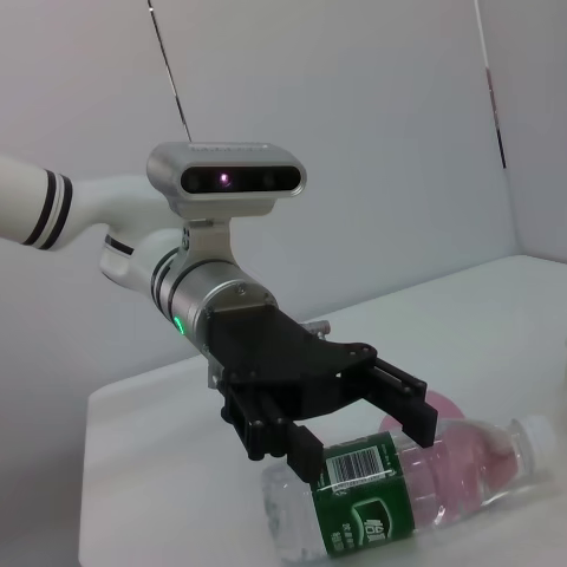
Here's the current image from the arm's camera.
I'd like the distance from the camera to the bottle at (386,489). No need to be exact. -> Approx. 16 in
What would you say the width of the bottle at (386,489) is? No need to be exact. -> Approx. 2 in
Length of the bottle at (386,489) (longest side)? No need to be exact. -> Approx. 7 in
